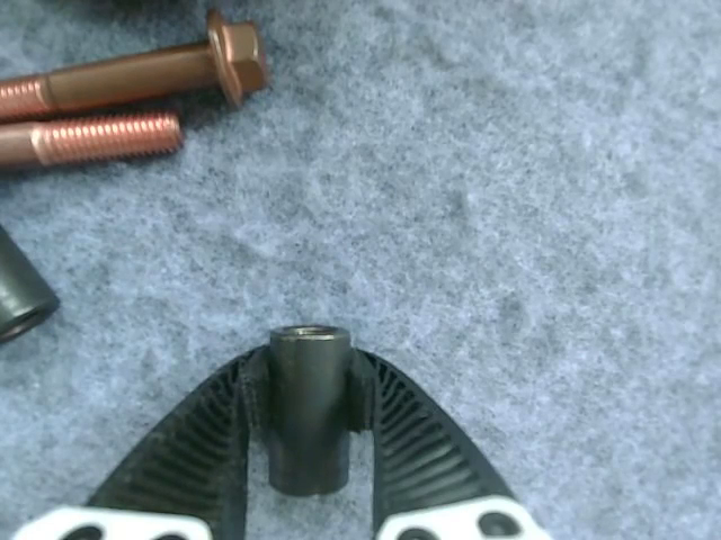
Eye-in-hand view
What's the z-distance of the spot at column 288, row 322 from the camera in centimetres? 13.0 centimetres
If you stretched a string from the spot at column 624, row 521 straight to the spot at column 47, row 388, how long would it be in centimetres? 15.1 centimetres
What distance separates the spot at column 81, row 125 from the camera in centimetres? 11.9 centimetres
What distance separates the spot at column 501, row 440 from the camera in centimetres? 13.5 centimetres
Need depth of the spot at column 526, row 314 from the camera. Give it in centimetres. 13.5 centimetres
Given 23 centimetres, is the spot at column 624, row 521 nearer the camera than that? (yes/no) Yes
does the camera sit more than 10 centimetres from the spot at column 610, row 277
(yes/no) Yes
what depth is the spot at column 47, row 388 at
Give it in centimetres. 12.6 centimetres
